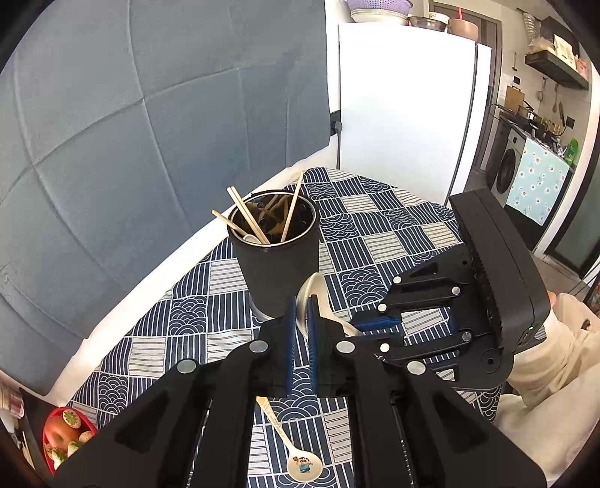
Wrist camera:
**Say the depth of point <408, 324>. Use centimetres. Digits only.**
31.4

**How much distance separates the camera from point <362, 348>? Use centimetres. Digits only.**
7.7

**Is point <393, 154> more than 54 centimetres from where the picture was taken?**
yes

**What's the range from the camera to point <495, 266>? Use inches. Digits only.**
3.0

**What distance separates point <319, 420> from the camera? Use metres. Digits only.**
0.227

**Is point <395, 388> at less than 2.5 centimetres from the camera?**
no

